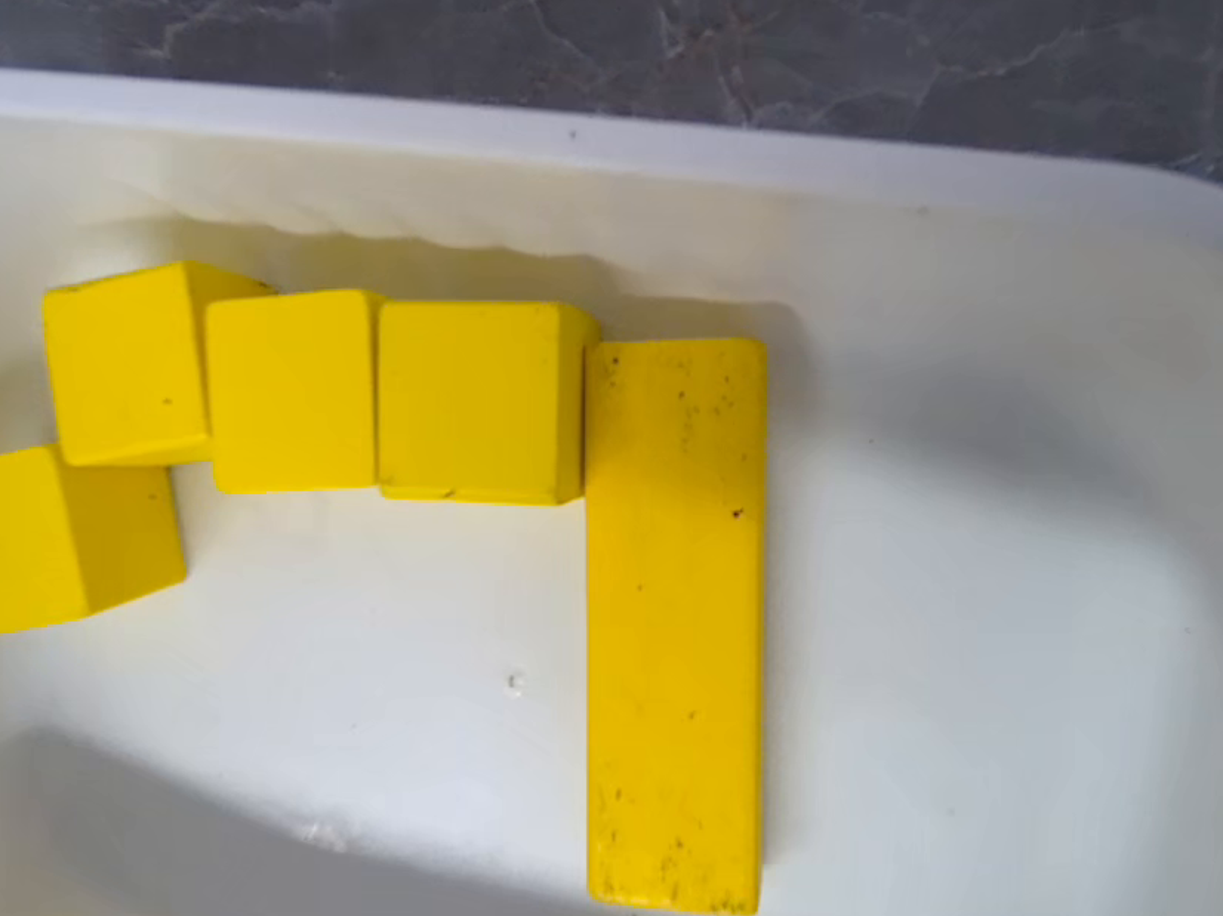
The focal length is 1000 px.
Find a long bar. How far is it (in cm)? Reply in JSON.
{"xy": [672, 616], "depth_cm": 16.7}
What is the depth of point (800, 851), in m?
0.181
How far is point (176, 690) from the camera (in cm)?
21.1
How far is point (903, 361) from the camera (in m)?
0.168
